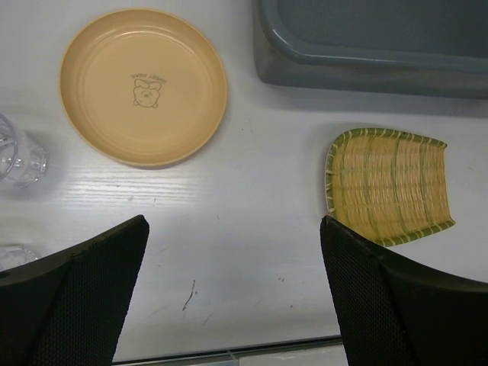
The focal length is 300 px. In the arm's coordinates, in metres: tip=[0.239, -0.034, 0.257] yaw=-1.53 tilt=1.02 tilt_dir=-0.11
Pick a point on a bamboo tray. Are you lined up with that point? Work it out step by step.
Bamboo tray: pixel (386, 191)
Going straight down, the gripper lands at: (195, 219)
Error right in the picture ≈ 0.282 m
Error up in the picture ≈ 0.046 m
Picture right, in the arm's axes = (cos(yaw), sin(yaw)) = (cos(-1.53), sin(-1.53)) = (0.041, -0.999)
Picture up, in the arm's axes = (-sin(yaw), cos(yaw)) = (0.999, 0.041)
Move = error right × picture right + error up × picture up = 0.282 × (0.041, -0.999) + 0.046 × (0.999, 0.041) = (0.058, -0.280) m
Target = tip + move = (0.239, -0.034) + (0.058, -0.280) = (0.297, -0.314) m
Length of the move = √(0.058² + (-0.280)²) = 0.286 m
Lined up (within 0.02 m)? 0.286 ≥ 0.02, so no
